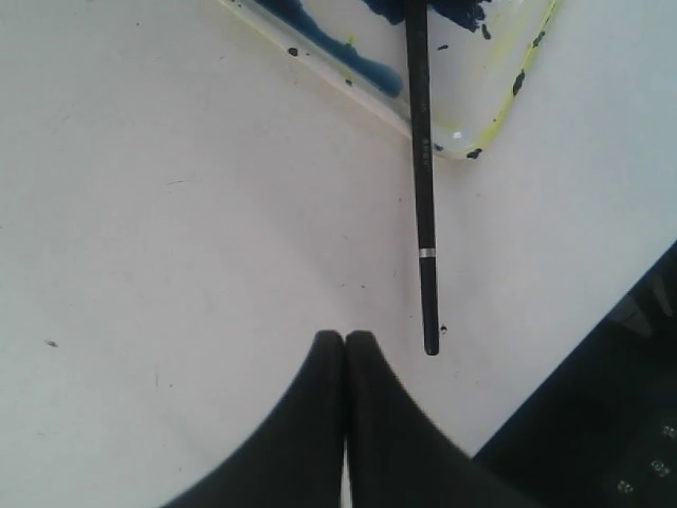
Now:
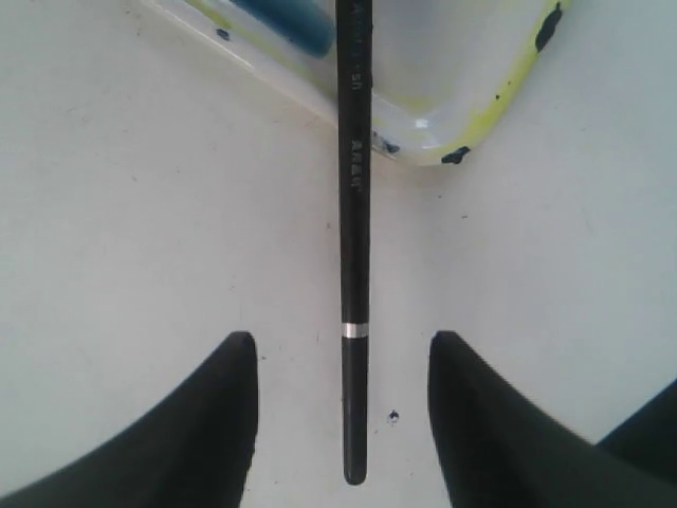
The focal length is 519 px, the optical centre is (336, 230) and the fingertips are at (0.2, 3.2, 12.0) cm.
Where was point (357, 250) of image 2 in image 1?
[427, 202]
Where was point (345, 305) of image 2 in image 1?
[420, 237]
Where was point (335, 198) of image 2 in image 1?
[409, 176]
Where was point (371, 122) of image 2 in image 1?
[430, 130]
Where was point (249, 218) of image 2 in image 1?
[354, 193]
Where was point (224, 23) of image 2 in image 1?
[348, 77]
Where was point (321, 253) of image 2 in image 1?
[396, 216]
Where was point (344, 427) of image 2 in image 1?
[423, 316]
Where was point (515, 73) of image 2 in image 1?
[503, 106]
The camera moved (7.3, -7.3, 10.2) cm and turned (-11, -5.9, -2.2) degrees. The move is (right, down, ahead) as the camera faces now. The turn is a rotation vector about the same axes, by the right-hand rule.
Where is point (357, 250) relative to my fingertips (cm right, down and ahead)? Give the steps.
Same point in image 1: (427, 202)
Lens distortion: small
Without the rotation = (427, 202) rotated by (11, 5.9, 2.2) degrees = (490, 103)
Parallax in y = 103 − 250 = -147 px
Pixels from centre = 103 − 230 = -127 px
Depth = (focal length × move down − pixels from centre × move ahead) ÷ parallax = (519 × (-7.3) − (-127) × 10.2) ÷ (-147) = (-3788.7 − (-1295.4)) ÷ (-147) = -2493.3 ÷ (-147) = 17.0 cm
Right of the camera = (x − centre x) × depth ÷ focal length = (357 − 336) × 17.0 ÷ 519 = 0.7 cm
Down from the camera = (y − centre y) × depth ÷ focal length = (250 − 230) × 17.0 ÷ 519 = 0.7 cm
Offset = (right, down, depth) − fingertips = (0.7, 0.7, 17.0) − (0.2, 3.2, 12.0) = (0.5, -2.5, 5.0) cm
Would the fingertips close on that exact spot? no
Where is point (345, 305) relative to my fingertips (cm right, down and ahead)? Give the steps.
Same point in image 1: (420, 237)
Lens distortion: small
Without the rotation = (420, 237) rotated by (11, 5.9, 2.2) degrees = (480, 140)
Parallax in y = 140 − 305 = -165 px
Pixels from centre = 140 − 230 = -90 px
Depth = (focal length × move down − pixels from centre × move ahead) ÷ parallax = (519 × (-7.3) − (-90) × 10.2) ÷ (-165) = (-3788.7 − (-918)) ÷ (-165) = -2870.7 ÷ (-165) = 17.4 cm
Right of the camera = (x − centre x) × depth ÷ focal length = (345 − 336) × 17.4 ÷ 519 = 0.3 cm
Down from the camera = (y − centre y) × depth ÷ focal length = (305 − 230) × 17.4 ÷ 519 = 2.5 cm
Offset = (right, down, depth) − fingertips = (0.3, 2.5, 17.4) − (0.2, 3.2, 12.0) = (0.1, -0.7, 5.4) cm
Would the fingertips close on that exact spot? no
